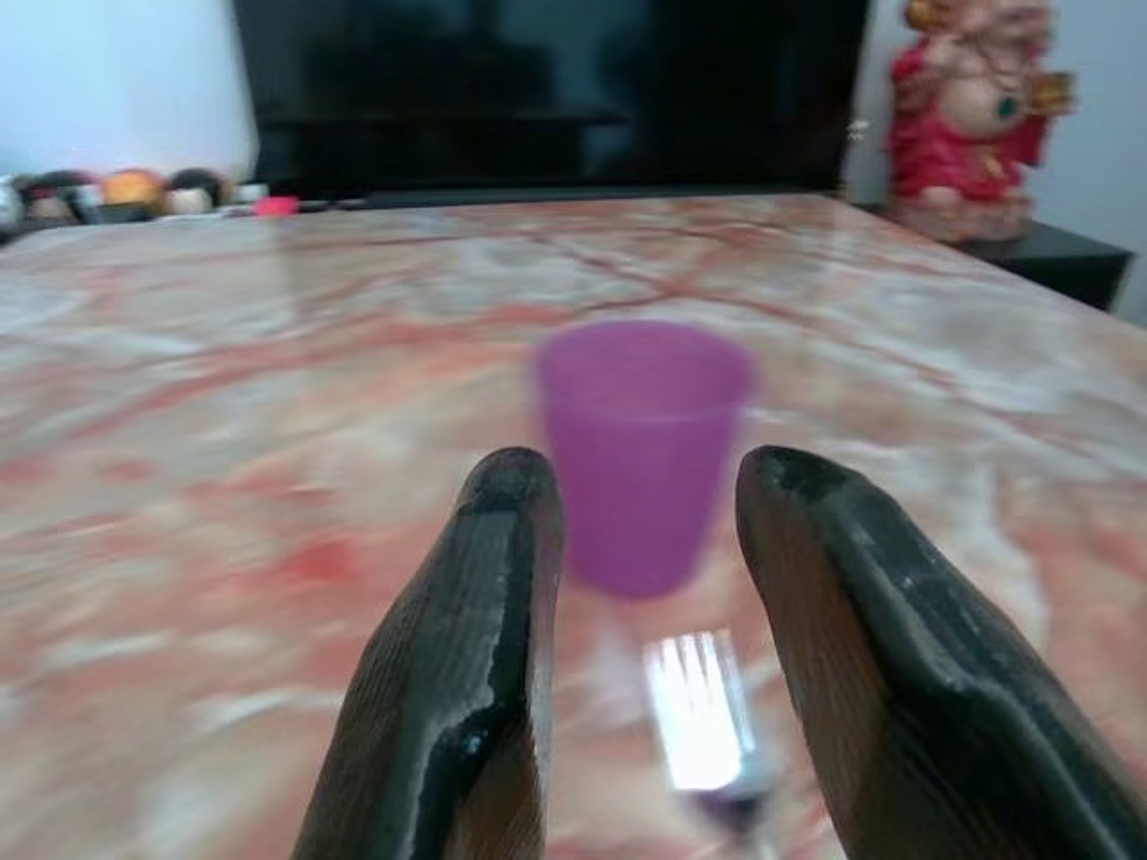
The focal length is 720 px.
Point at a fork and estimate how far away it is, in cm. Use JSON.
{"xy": [703, 712], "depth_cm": 22.0}
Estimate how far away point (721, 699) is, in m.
0.224
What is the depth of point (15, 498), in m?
0.311
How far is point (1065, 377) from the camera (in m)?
0.447
